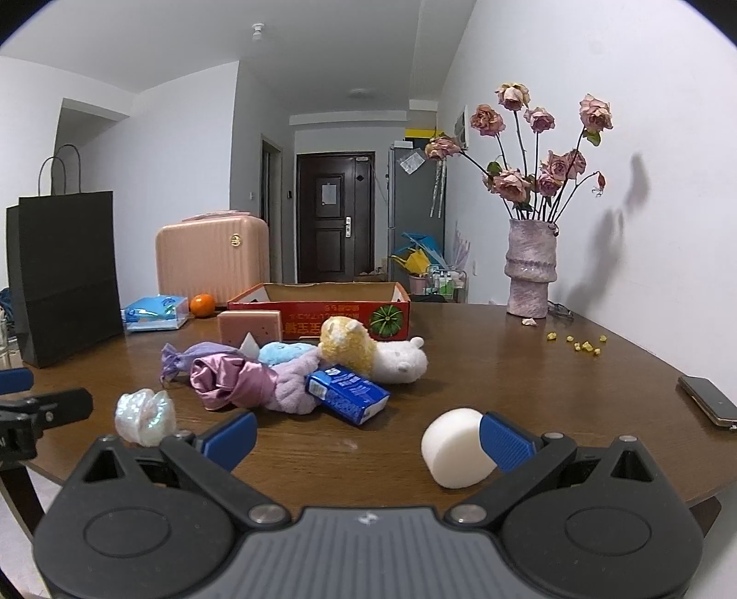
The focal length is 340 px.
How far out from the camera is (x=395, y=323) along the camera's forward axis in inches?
23.07

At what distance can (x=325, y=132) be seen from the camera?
438.4cm

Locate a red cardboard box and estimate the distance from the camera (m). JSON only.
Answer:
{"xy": [322, 308], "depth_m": 0.575}

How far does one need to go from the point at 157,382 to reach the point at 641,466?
507 millimetres

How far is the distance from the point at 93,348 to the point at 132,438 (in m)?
0.453

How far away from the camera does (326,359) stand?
38.3 centimetres

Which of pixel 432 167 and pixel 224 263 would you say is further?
pixel 432 167

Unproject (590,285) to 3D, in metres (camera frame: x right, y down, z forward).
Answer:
(0.596, -0.128, 0.780)

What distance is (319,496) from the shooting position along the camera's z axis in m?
0.238

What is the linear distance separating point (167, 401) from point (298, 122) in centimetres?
497.7

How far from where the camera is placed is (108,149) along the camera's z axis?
2.525 meters

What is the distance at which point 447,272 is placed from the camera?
87.23 inches

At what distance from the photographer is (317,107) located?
3.864 m

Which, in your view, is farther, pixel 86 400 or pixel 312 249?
pixel 312 249

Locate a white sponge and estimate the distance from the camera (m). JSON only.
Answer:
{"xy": [454, 447], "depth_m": 0.231}

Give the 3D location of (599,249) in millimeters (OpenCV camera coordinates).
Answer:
(594, -217, 722)

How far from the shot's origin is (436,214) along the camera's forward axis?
3124 mm

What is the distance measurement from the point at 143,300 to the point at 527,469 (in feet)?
2.636

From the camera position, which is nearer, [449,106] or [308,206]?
[449,106]
